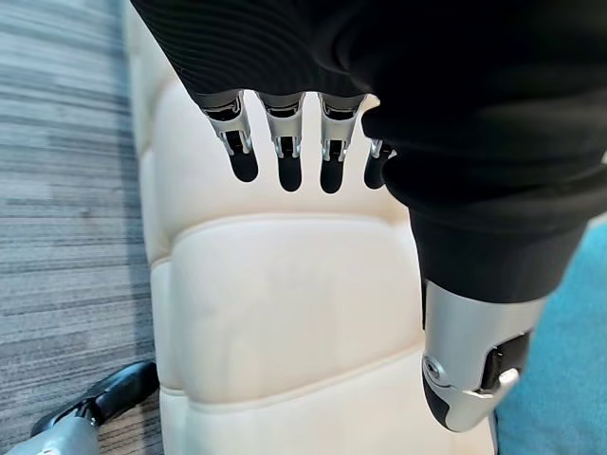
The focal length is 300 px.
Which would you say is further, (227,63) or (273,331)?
(273,331)

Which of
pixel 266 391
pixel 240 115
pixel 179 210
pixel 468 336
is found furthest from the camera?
pixel 179 210

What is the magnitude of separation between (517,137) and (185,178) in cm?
35.2

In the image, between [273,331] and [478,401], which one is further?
[273,331]

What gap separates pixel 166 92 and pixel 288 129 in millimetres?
311

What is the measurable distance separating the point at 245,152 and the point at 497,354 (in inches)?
5.50

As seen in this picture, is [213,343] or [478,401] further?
[213,343]

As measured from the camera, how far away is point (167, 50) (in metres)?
0.07

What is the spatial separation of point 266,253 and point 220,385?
5.46 inches

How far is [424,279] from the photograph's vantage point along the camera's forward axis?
6.7 cm

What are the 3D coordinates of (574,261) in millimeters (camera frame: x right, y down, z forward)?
(368, 23, 404)

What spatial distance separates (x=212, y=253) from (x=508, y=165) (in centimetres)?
30.3

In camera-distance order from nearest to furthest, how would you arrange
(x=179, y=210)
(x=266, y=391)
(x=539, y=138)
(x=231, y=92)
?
(x=539, y=138)
(x=231, y=92)
(x=266, y=391)
(x=179, y=210)

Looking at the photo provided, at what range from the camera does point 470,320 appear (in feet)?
0.20

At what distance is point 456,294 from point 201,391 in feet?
1.02

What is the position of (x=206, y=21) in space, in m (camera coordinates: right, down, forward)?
(-0.022, -0.047, 0.062)

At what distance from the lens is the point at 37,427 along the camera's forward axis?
1.432 ft

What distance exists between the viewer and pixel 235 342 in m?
0.29

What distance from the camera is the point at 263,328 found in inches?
11.25

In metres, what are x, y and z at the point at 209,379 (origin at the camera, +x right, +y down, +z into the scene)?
(-0.101, 0.137, 0.297)

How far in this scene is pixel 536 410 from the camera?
1.297 feet

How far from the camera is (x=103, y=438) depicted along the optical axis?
1.576 feet

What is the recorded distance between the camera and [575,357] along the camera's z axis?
1.249 ft
